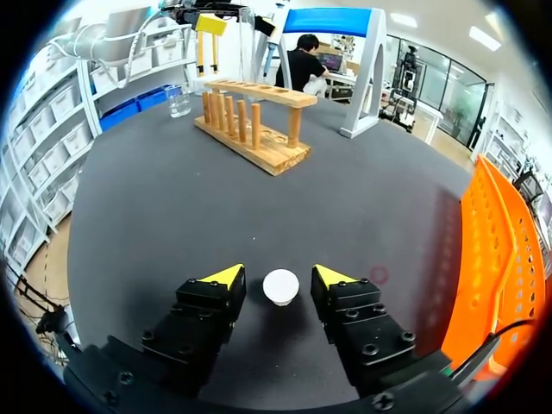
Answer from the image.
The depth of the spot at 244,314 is 10.8 centimeters.
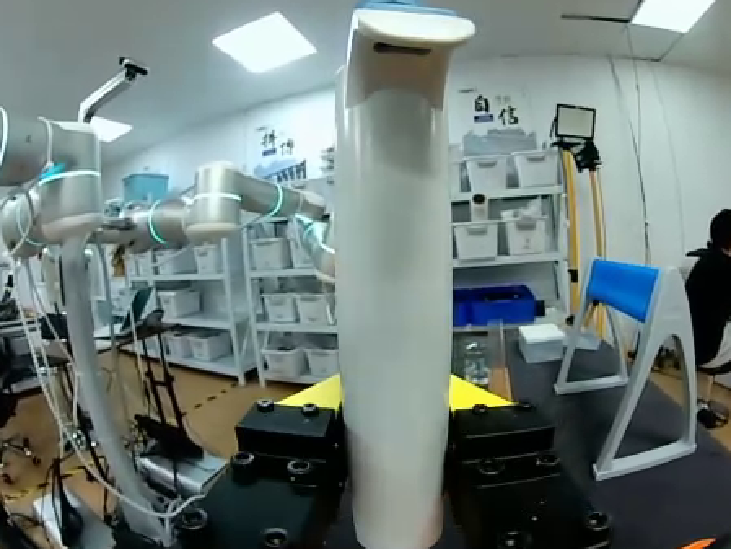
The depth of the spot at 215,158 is 331.3 centimeters.
